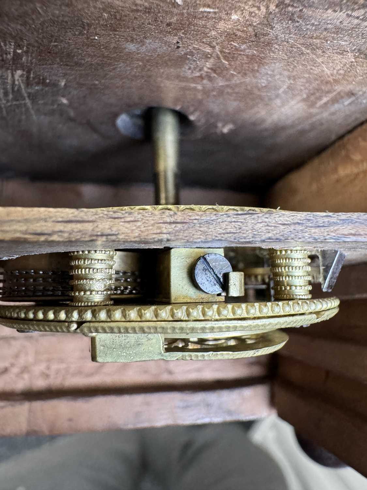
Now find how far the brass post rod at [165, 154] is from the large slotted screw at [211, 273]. 3.1 cm.
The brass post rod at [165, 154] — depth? 8.7 cm.
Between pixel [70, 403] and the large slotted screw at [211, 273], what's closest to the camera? The large slotted screw at [211, 273].
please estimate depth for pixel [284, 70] 7.2 cm.
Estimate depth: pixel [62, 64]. 6.9 cm.
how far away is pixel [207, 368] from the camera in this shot 11.6 cm.
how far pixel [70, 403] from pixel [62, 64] 6.8 cm.
